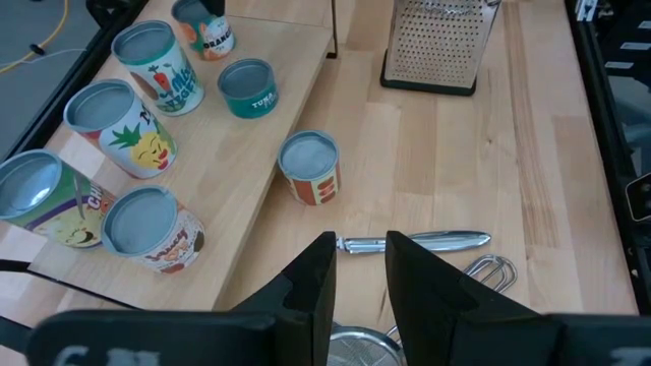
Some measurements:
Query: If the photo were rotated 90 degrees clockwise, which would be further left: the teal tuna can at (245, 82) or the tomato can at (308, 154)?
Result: The tomato can.
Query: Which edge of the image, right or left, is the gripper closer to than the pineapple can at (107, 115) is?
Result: Right.
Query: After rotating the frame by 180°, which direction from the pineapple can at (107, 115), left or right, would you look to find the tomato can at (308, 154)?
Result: Left.
